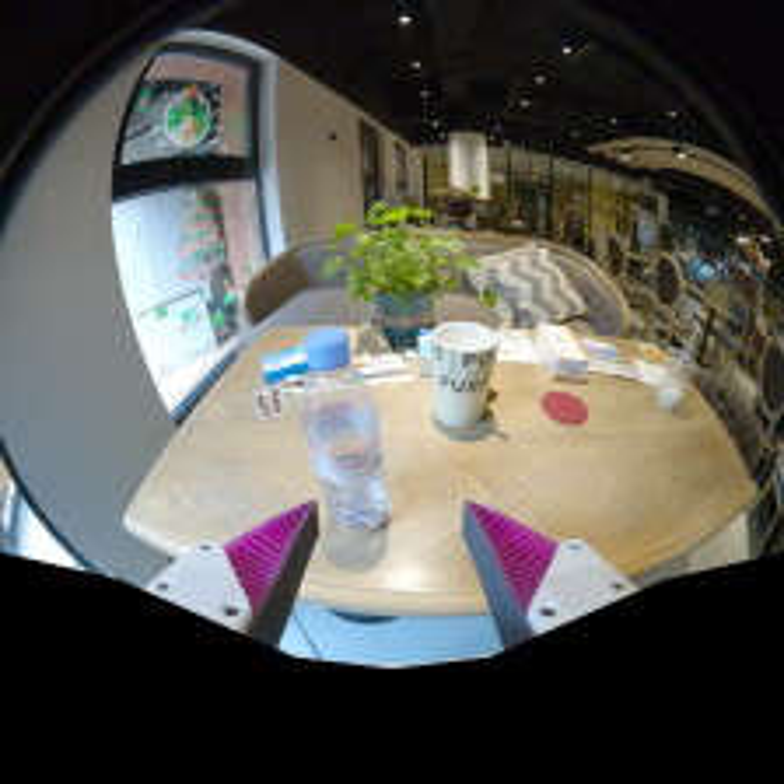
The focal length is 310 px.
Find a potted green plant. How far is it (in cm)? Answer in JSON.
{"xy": [404, 260], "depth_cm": 54.5}
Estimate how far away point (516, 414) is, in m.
0.46
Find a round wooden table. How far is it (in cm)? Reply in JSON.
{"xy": [526, 481], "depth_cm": 34.8}
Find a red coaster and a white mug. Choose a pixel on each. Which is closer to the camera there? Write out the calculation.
Red coaster: at (565, 407), depth ≈ 45.9 cm
White mug: at (463, 372), depth ≈ 37.9 cm
Compare the depths: 37.9 < 45.9
Closer to the camera: white mug
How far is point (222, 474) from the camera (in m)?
0.37
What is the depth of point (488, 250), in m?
1.45
